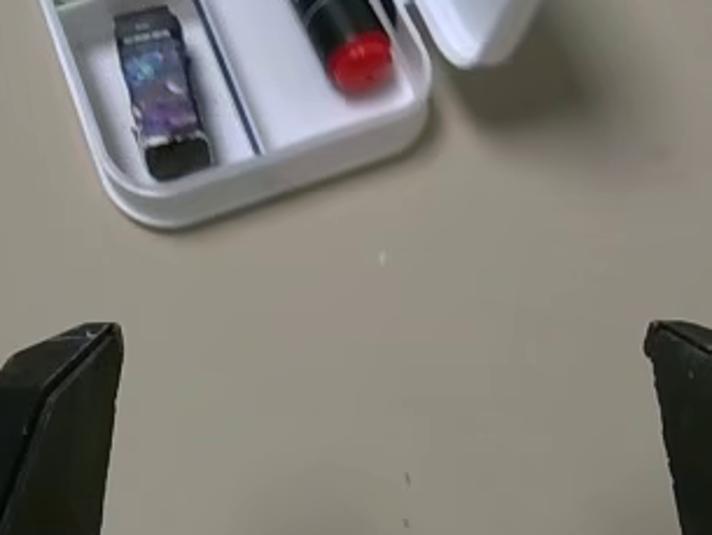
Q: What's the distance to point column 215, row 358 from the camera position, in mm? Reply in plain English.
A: From the viewpoint of this photo, point column 215, row 358 is 212 mm away.
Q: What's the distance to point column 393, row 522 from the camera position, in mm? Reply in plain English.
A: From the viewpoint of this photo, point column 393, row 522 is 199 mm away.
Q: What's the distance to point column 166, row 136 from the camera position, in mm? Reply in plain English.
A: From the viewpoint of this photo, point column 166, row 136 is 220 mm away.
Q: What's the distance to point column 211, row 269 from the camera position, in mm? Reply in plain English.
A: From the viewpoint of this photo, point column 211, row 269 is 222 mm away.
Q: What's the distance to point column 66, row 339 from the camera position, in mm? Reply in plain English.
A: From the viewpoint of this photo, point column 66, row 339 is 112 mm away.
